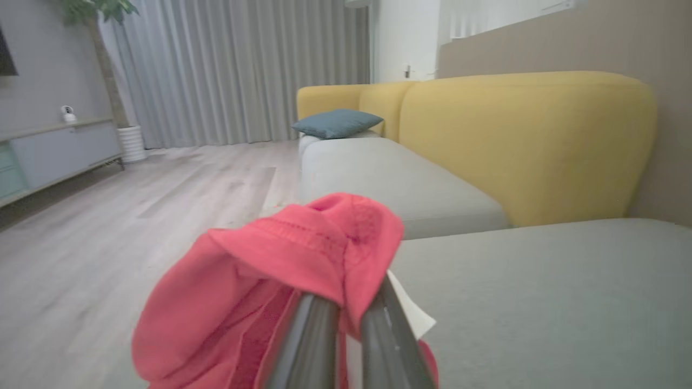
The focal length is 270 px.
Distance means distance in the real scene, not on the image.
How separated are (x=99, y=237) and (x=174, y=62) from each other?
2789 mm

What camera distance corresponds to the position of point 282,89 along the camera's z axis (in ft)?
11.39

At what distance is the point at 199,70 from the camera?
3.22 m

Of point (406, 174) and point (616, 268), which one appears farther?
point (406, 174)

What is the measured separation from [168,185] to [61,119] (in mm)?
1239

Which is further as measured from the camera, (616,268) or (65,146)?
(65,146)

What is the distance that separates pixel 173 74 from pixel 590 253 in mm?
4131

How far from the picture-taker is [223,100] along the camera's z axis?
11.151 feet

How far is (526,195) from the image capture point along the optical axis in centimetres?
70.7

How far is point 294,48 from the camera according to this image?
3307 mm

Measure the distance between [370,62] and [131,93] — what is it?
10.048ft

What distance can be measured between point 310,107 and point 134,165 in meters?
1.92

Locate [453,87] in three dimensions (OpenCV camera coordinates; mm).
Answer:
(447, -498, 1089)

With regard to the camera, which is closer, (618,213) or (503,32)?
(618,213)

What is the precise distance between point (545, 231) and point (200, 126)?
154.42 inches

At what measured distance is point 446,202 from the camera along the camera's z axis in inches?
28.51

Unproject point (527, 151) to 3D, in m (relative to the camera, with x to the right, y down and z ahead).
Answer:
(0.481, -0.147, 0.688)

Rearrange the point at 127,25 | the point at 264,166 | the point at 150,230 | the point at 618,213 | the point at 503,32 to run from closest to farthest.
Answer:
the point at 618,213, the point at 503,32, the point at 150,230, the point at 264,166, the point at 127,25

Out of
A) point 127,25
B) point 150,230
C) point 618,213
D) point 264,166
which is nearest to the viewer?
point 618,213

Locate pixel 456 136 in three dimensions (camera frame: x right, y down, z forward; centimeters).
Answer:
(43.1, -27.3, 102.3)

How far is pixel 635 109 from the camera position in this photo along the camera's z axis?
574mm

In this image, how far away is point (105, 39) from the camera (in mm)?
2742

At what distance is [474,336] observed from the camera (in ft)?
0.97
